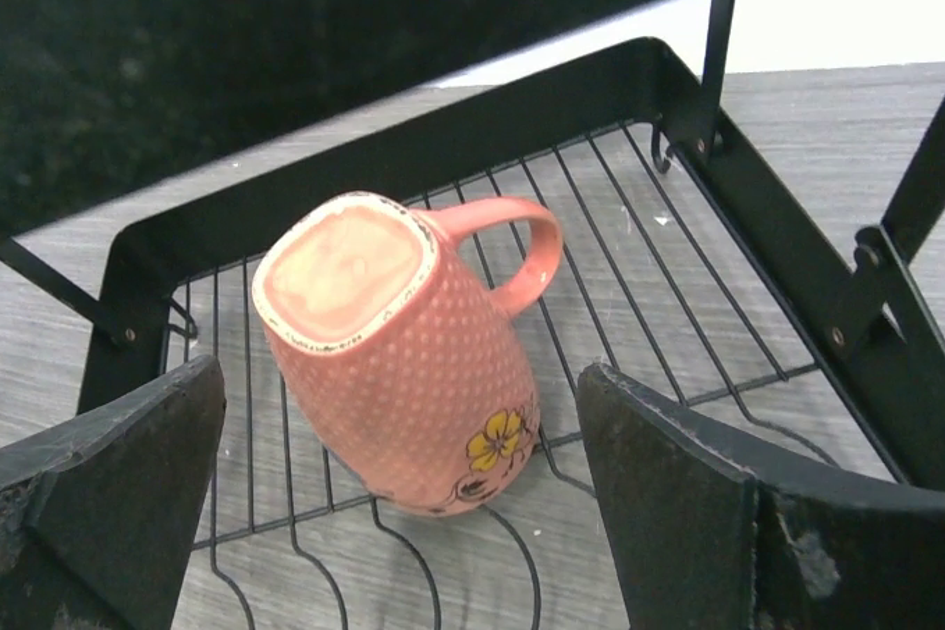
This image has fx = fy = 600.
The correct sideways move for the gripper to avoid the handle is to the left.
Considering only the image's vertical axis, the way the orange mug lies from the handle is down.
